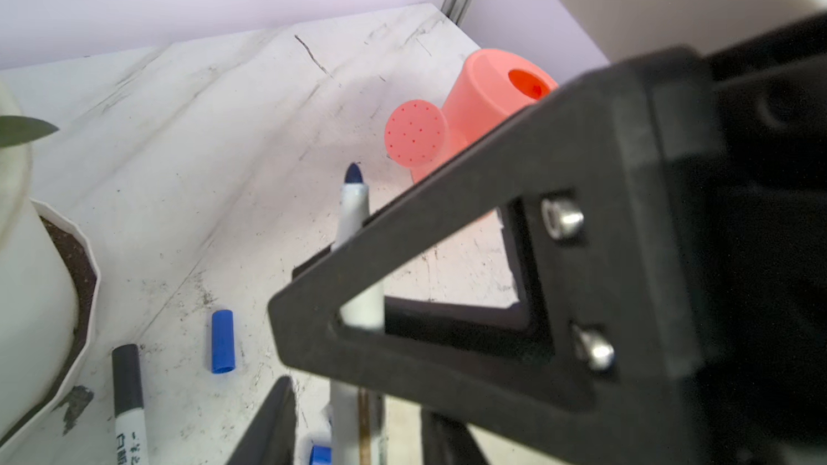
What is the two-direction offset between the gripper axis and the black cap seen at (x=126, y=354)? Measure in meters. left: 0.136 m and down: 0.092 m
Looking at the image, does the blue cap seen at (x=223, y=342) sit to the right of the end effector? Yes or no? no
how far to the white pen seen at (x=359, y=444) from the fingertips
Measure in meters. ~0.009 m
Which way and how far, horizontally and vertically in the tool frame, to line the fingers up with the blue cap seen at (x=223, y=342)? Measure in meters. left: 0.086 m and down: 0.100 m
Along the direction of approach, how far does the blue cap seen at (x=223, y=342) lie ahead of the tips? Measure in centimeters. ~10.9 cm
